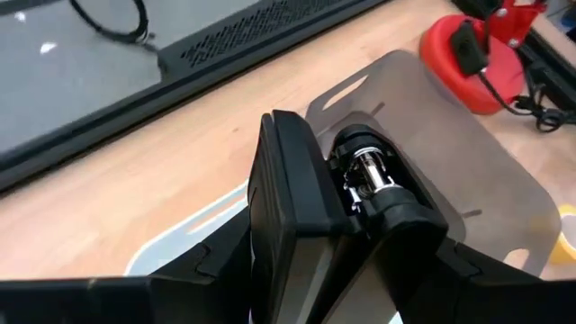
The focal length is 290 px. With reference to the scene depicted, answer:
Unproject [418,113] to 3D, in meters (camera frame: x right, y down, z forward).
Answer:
(0.129, -0.052, 0.294)

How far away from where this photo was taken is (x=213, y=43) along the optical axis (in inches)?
11.22

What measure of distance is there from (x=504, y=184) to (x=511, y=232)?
0.04m

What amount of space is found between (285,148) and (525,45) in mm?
539

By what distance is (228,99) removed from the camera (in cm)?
27.8

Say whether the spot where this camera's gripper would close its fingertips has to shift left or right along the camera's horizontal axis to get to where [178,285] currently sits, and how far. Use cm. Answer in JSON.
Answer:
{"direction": "left", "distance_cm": 2.7}

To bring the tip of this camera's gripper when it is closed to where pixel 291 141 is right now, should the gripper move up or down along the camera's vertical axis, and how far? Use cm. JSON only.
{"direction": "up", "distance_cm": 2.5}

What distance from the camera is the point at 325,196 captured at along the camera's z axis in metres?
0.06

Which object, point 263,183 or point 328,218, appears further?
point 263,183

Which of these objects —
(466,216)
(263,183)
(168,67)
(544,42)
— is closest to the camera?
(263,183)

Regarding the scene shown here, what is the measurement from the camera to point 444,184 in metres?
0.31

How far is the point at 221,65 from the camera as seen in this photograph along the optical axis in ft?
0.91

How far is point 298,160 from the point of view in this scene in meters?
0.07

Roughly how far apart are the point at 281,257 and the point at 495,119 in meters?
0.42

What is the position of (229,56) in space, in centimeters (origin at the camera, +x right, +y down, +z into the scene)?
(-5.9, -10.4, 27.9)

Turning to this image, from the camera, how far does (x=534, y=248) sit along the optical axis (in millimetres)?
222

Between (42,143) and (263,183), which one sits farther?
(42,143)

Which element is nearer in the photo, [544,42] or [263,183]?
[263,183]

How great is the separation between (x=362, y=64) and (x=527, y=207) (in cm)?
21.7

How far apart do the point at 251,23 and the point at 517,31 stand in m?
0.31

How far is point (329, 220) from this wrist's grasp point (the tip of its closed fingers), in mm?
55

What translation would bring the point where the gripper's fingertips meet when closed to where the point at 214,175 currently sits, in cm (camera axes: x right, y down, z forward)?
(-7.4, -1.0, 13.8)

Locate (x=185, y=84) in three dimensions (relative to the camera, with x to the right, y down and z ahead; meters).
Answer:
(-0.094, -0.073, 0.262)

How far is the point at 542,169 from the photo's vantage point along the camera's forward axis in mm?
361

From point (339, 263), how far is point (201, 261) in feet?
0.10

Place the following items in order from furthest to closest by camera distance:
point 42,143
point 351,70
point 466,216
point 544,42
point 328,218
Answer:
point 544,42 → point 351,70 → point 466,216 → point 42,143 → point 328,218

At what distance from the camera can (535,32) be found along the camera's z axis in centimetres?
44.4
